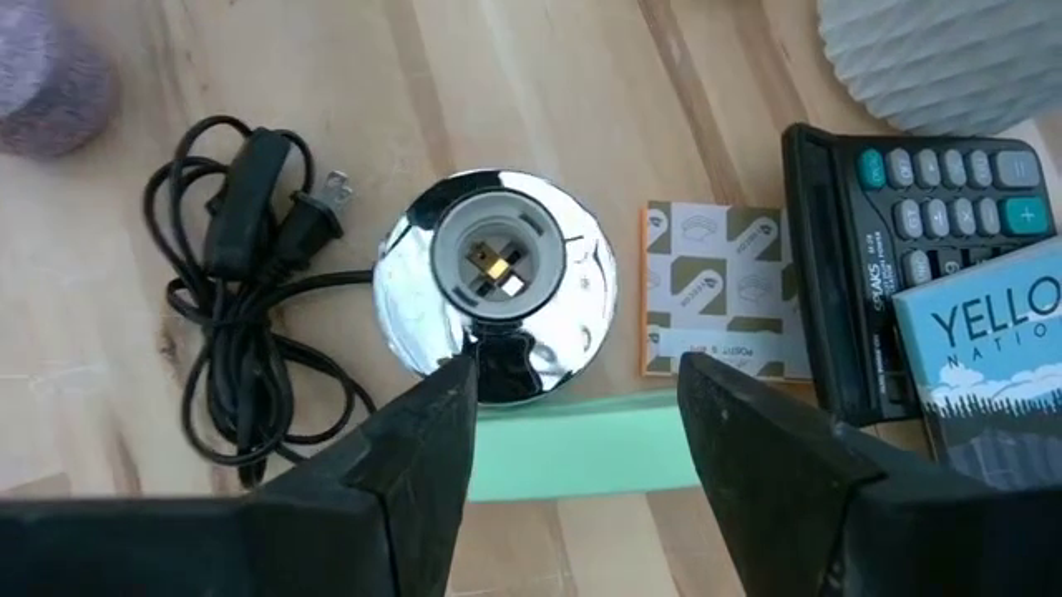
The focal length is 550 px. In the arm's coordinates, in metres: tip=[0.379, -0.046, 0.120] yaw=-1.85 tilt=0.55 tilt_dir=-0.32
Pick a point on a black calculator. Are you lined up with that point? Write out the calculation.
Black calculator: at (913, 198)
Where the gripper would land: (547, 397)
Gap right in the image ≈ 0.150 m
Gap up in the image ≈ 0.082 m
Image right, in the arm's axes = (cos(yaw), sin(yaw)) = (cos(-1.85), sin(-1.85)) = (-0.276, -0.961)
Image up, in the arm's axes = (-sin(yaw), cos(yaw)) = (0.961, -0.276)
Move = gap right · image right + gap up · image up = 0.150 · (-0.276, -0.961) + 0.082 · (0.961, -0.276) = (0.037, -0.167) m
New position = tip + move = (0.379, -0.046) + (0.037, -0.167) = (0.416, -0.213) m
Length of the move = √(0.037² + (-0.167)²) = 0.171 m
Lined up (within 0.02 m)? 0.171 ≥ 0.02, so no
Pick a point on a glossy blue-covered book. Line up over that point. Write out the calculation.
Glossy blue-covered book: at (996, 347)
Where the gripper would land: (547, 397)
Gap right in the image ≈ 0.170 m
Gap up in the image ≈ 0.020 m
Image right, in the arm's axes = (cos(yaw), sin(yaw)) = (cos(-1.85), sin(-1.85)) = (-0.276, -0.961)
Image up, in the arm's axes = (-sin(yaw), cos(yaw)) = (0.961, -0.276)
Move = gap right · image right + gap up · image up = 0.170 · (-0.276, -0.961) + 0.020 · (0.961, -0.276) = (-0.028, -0.169) m
New position = tip + move = (0.379, -0.046) + (-0.028, -0.169) = (0.351, -0.215) m
Length of the move = √((-0.028)² + (-0.169)²) = 0.171 m
Already lined up (within 0.02 m)? 0.171 ≥ 0.02, so no
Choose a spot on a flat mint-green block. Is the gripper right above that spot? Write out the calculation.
Flat mint-green block: at (571, 448)
Where the gripper would land: (547, 397)
Gap right in the image ≈ 0.007 m
Gap up in the image ≈ -0.017 m
Image right, in the arm's axes = (cos(yaw), sin(yaw)) = (cos(-1.85), sin(-1.85)) = (-0.276, -0.961)
Image up, in the arm's axes = (-sin(yaw), cos(yaw)) = (0.961, -0.276)
Move = gap right · image right + gap up · image up = 0.007 · (-0.276, -0.961) + (-0.017) · (0.961, -0.276) = (-0.018, -0.002) m
New position = tip + move = (0.379, -0.046) + (-0.018, -0.002) = (0.361, -0.048) m
Length of the move = √((-0.018)² + (-0.002)²) = 0.018 m
Lined up (within 0.02 m)? 0.018 < 0.02, so yes
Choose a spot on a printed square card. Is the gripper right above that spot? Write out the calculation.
Printed square card: at (720, 291)
Where the gripper would land: (547, 397)
Gap right in the image ≈ 0.074 m
Gap up in the image ≈ 0.045 m
Image right, in the arm's axes = (cos(yaw), sin(yaw)) = (cos(-1.85), sin(-1.85)) = (-0.276, -0.961)
Image up, in the arm's axes = (-sin(yaw), cos(yaw)) = (0.961, -0.276)
Move = gap right · image right + gap up · image up = 0.074 · (-0.276, -0.961) + 0.045 · (0.961, -0.276) = (0.023, -0.084) m
New position = tip + move = (0.379, -0.046) + (0.023, -0.084) = (0.402, -0.130) m
Length of the move = √(0.023² + (-0.084)²) = 0.087 m
Lined up (within 0.02 m)? 0.087 ≥ 0.02, so no
